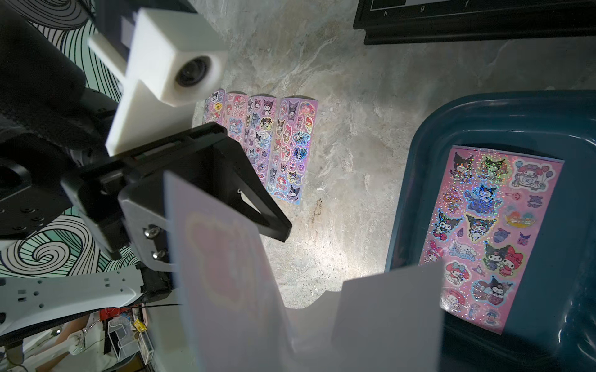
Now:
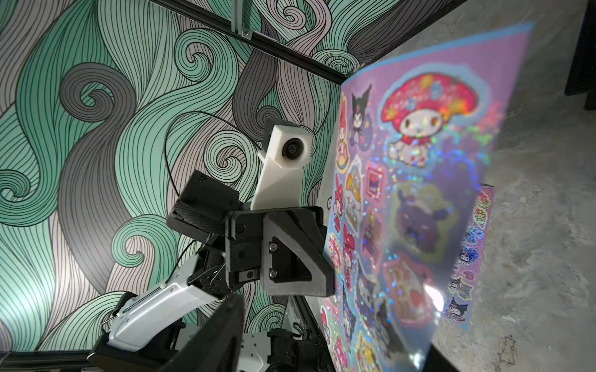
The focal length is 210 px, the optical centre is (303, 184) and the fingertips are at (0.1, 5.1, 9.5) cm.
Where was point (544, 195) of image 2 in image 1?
[341, 105]
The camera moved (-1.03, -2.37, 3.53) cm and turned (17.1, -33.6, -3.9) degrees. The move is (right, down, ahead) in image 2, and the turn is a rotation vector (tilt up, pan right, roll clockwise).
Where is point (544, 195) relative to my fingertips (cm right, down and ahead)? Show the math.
Same point in image 1: (341, 105)
Lens distortion: small
Corrected for the turn = (341, 105) rotated by (-17.1, 33.6, 3.9) degrees = (500, 166)
Shift in x = 500 - 544 = -44 px
Pixels from centre = 500 - 303 = 197 px
Depth = (focal length · move right - pixels from centre · move ahead) / shift = (210 · (-1.03) - 197 · 3.53) / (-44) = (-216.3 - 695.41) / (-44) = -911.71 / (-44) = 20.7 cm
Right of the camera ≈ 23.9 cm
Down from the camera ≈ 1.0 cm
From the fingertips = (right, down, depth) - fingertips = (23.9, 1.0, 20.7) - (0.1, 5.1, 9.5) = (23.8, -4.1, 11.2) cm
Is that point where the fingertips would close? no
